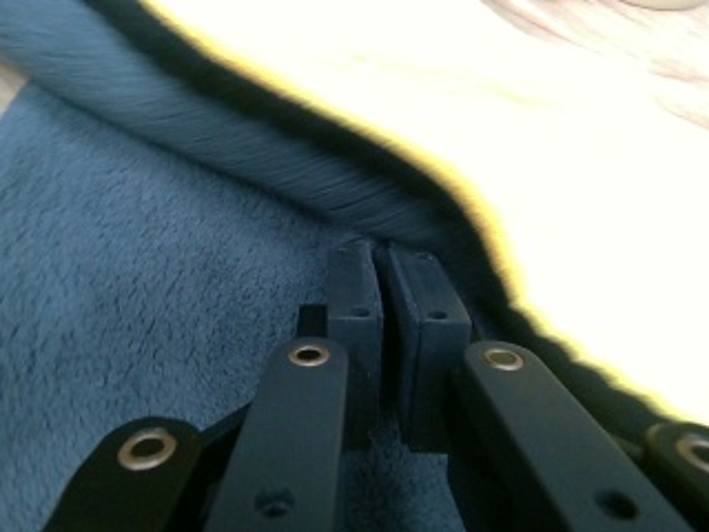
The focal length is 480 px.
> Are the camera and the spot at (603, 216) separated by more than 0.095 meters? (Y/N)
Y
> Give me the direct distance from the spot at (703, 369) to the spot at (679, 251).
0.031 meters
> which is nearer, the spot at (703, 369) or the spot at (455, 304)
The spot at (455, 304)
